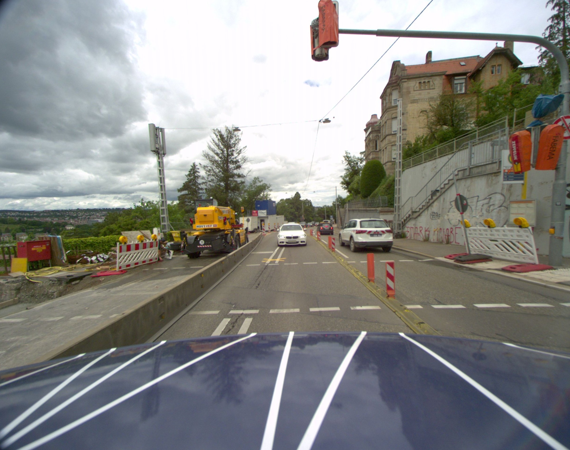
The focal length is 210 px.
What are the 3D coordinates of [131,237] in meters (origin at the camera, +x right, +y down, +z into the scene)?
(-9.05, 0.72, 12.96)

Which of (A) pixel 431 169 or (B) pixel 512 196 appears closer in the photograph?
(B) pixel 512 196

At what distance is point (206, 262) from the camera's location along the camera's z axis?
9.75 metres

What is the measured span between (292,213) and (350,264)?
227 feet

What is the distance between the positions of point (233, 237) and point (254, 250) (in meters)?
3.26

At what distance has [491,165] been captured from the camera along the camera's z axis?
978 cm

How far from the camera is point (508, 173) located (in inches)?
260

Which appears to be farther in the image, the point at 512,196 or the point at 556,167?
the point at 512,196

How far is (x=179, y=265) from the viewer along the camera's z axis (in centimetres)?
946

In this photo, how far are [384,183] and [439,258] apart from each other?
13.2m

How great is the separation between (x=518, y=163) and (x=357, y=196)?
30149 mm

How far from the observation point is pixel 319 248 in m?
13.2

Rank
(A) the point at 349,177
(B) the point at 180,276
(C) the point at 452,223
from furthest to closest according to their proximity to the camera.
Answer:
(A) the point at 349,177, (C) the point at 452,223, (B) the point at 180,276

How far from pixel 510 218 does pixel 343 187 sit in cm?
5492

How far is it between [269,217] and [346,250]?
1104 inches

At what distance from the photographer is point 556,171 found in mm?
4708

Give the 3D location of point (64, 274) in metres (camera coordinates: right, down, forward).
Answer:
(-7.69, 1.74, 7.76)

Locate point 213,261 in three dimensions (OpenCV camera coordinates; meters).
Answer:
(-3.25, 1.68, 9.91)

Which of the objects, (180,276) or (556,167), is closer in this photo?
(556,167)

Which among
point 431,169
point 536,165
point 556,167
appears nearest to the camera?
point 556,167

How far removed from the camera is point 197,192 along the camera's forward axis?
1423 inches

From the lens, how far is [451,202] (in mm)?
10331

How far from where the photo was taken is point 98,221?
50.0m
